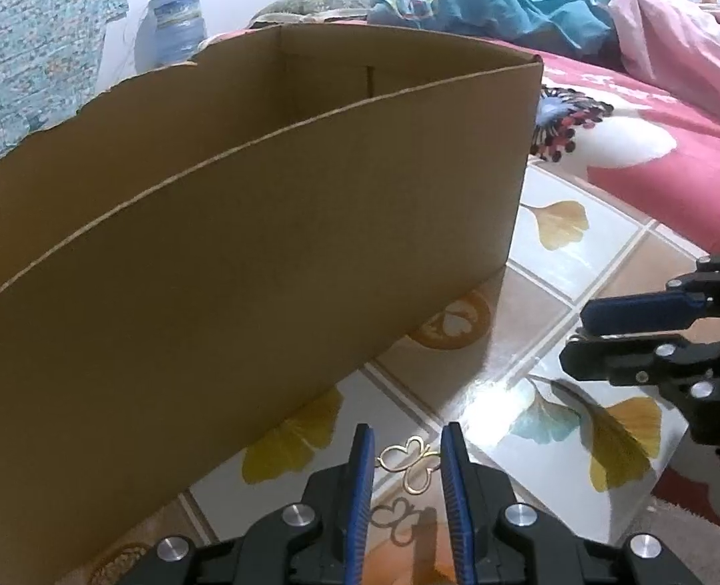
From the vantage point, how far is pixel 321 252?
0.12 meters

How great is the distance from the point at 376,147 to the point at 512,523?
97mm

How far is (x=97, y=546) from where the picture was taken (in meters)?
0.12

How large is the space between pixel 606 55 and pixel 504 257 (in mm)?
546

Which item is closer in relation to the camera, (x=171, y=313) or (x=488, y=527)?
(x=488, y=527)

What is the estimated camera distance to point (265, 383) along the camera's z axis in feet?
0.45

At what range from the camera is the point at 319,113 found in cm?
27.9

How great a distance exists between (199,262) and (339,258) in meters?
0.05

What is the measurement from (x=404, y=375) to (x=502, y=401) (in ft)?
0.14

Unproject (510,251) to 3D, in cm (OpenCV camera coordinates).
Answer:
(8.4, -2.4, 21.9)

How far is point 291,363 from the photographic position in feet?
0.46

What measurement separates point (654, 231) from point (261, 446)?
0.26 metres

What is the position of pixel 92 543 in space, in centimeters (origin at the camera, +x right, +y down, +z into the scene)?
(-11.0, 9.3, 11.4)

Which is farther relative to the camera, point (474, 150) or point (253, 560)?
point (474, 150)

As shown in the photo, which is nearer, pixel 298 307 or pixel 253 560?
pixel 253 560

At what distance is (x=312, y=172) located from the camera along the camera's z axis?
3.92 inches

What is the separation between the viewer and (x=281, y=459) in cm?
14.7

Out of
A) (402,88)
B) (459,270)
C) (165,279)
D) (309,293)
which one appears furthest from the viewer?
(402,88)

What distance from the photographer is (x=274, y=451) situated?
0.491 feet

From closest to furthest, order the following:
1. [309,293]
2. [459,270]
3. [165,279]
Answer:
1. [165,279]
2. [309,293]
3. [459,270]

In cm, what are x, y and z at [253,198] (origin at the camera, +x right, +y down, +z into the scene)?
(-2.5, -2.2, 9.3)

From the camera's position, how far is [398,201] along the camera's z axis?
127mm

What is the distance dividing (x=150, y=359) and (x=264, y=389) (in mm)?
50
